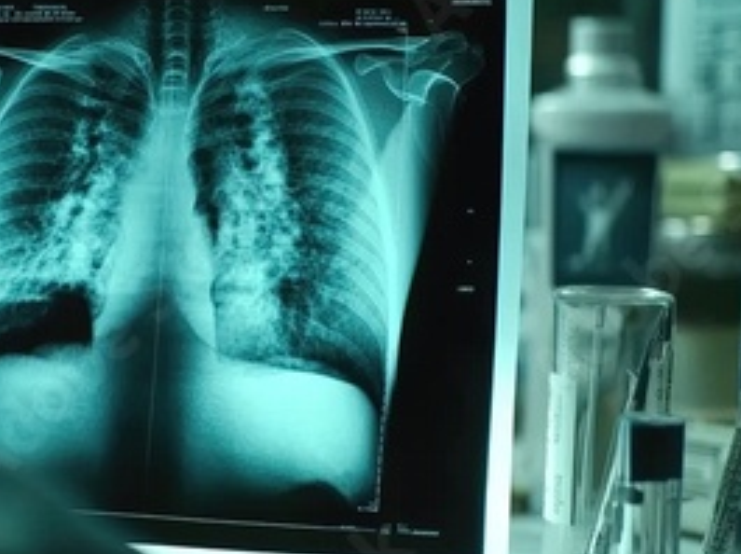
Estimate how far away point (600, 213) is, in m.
1.273
